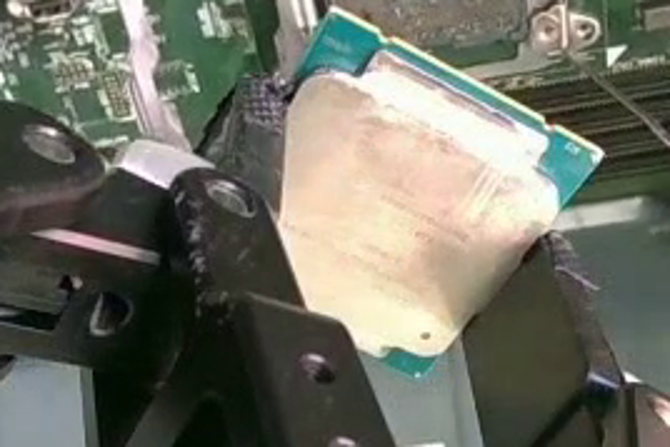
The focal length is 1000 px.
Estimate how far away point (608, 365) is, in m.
0.123
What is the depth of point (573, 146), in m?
0.144
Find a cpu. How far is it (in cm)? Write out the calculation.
Position in the image: (416, 186)
Edges: (283, 138), (512, 266)
Span in pixels = √((512 - 283)² + (266 - 138)²) = 262 px
Physical span ≈ 4.0 cm
Depth = focal length · physical span / span in pixels = 1000 · 4.0 / 262 = 15.3 cm
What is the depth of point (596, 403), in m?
0.117
